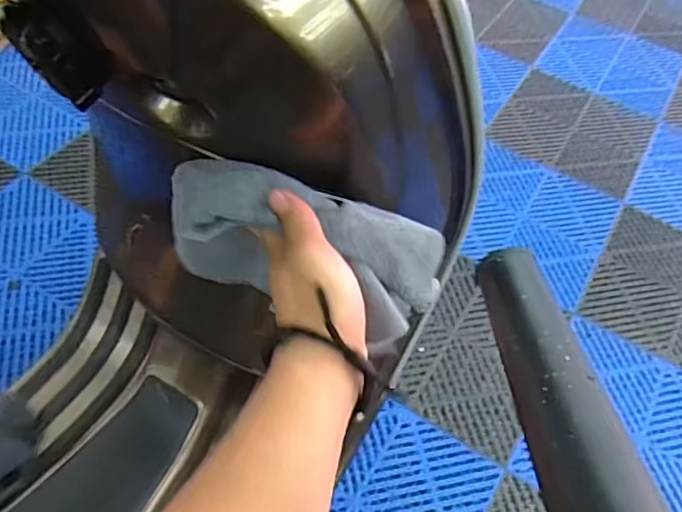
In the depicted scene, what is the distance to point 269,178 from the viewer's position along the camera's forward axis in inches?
14.79

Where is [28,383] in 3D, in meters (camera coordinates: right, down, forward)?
(-0.395, 0.161, 0.762)

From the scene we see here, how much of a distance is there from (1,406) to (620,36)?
1856mm

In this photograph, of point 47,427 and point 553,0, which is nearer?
point 47,427

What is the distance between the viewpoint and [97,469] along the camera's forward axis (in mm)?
664

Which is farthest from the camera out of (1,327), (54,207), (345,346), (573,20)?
(573,20)

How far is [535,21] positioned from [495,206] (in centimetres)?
78.9

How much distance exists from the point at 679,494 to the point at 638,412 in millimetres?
153

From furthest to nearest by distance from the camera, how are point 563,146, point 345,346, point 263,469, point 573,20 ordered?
1. point 573,20
2. point 563,146
3. point 345,346
4. point 263,469

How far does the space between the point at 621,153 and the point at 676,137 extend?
167 mm

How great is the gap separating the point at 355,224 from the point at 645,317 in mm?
1095

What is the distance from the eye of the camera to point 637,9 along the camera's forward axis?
1907mm

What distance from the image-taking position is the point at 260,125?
0.37 meters

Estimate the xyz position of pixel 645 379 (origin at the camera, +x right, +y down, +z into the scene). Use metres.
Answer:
(0.598, 0.243, 1.187)

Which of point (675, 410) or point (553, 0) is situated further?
point (553, 0)

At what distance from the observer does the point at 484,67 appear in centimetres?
169.2

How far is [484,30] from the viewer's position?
181.1 centimetres

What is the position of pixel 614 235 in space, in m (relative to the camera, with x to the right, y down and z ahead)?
(0.629, -0.048, 1.387)

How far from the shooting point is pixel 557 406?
0.24 m

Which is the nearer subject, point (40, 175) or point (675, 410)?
point (675, 410)

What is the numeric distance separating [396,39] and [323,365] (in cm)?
16.5

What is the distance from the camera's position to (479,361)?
1.19 m

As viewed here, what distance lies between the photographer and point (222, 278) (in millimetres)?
503
